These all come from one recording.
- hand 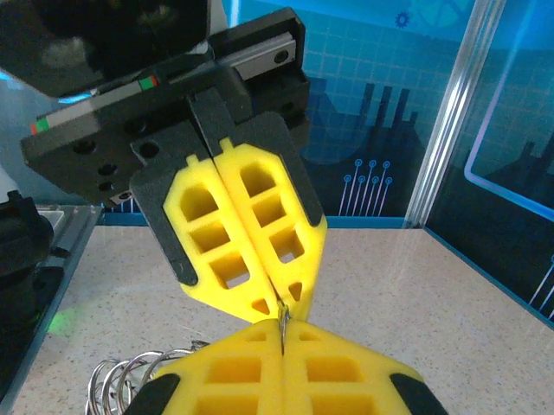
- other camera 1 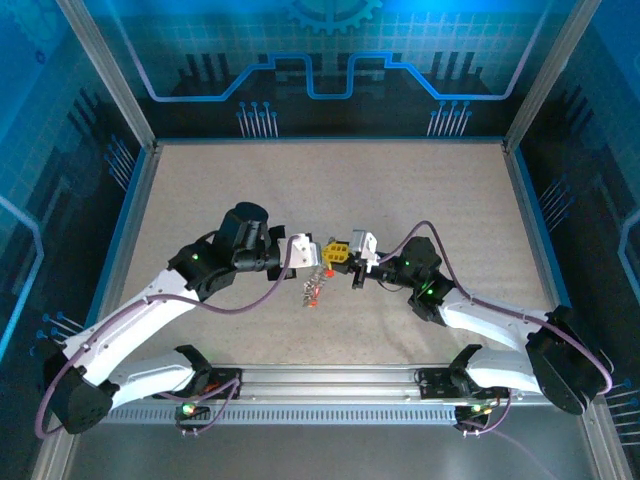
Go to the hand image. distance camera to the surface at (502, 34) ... 0.66 metres
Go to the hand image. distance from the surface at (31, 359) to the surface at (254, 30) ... 0.40 metres
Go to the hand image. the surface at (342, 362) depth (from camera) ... 0.07 metres
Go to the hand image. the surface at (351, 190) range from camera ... 0.80 metres
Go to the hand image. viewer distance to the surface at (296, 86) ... 0.14 metres
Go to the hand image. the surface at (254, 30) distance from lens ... 0.12 metres
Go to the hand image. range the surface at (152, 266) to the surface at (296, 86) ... 0.45 metres
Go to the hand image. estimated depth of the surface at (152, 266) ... 0.52 metres
